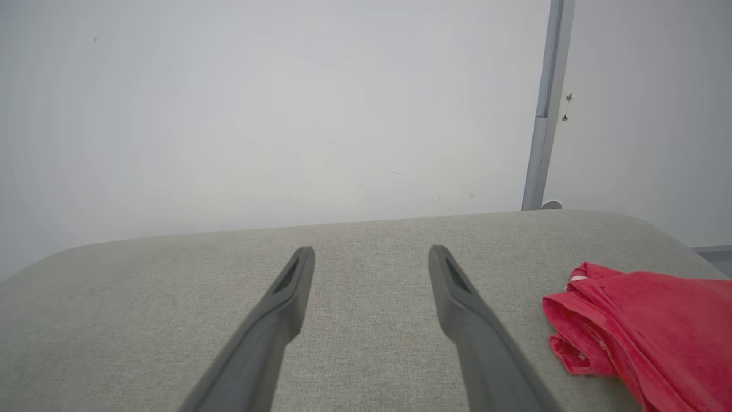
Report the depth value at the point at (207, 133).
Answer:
0.565m
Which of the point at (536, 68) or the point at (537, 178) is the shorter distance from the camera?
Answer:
the point at (536, 68)
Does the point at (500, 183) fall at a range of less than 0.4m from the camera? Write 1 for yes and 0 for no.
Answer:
0
